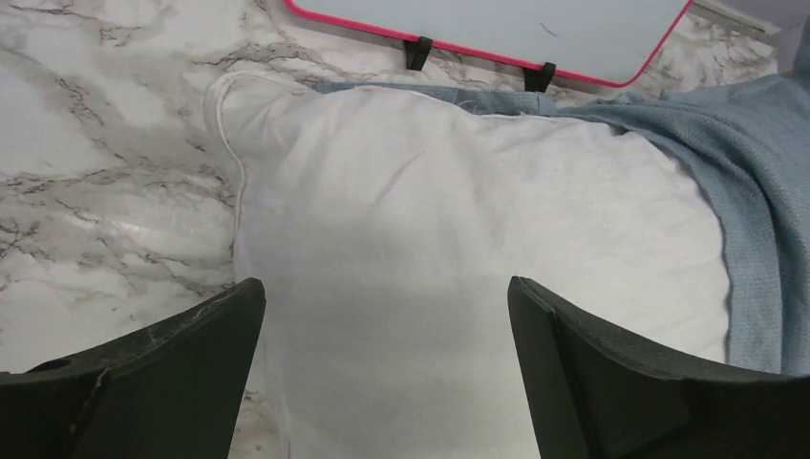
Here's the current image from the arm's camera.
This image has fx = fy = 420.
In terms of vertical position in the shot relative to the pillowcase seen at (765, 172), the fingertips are further down.
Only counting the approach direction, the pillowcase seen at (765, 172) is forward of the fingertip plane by 4.6 inches.
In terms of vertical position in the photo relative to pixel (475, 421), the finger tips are further up.
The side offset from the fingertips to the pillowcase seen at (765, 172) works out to 9.4 inches to the right.
